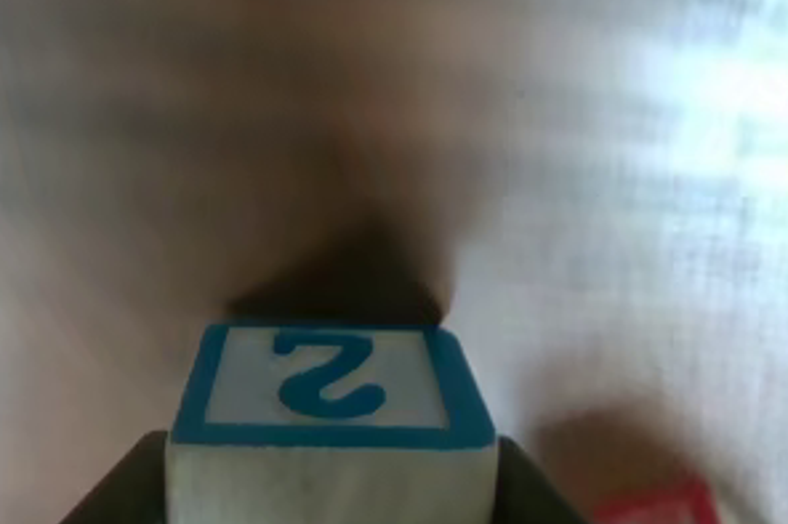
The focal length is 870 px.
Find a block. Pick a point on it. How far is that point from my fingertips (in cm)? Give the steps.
Where the fingertips would meet: pixel (323, 479), depth ≈ 9.5 cm
Block: pixel (328, 442), depth ≈ 7.8 cm
Ahead = object depth − fingertip depth = 7.8 − 9.5 = -1.7 cm
Right of the fingertips ≈ 0.1 cm
Down from the fingertips ≈ -1.0 cm
Straight-line distance = √(ahead² + right² + down²) = √((-1.7)² + 0.1² + (-1.0)²) = 2.0 cm
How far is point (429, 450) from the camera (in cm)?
7.8
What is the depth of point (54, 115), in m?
0.08
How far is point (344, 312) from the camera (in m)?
0.10
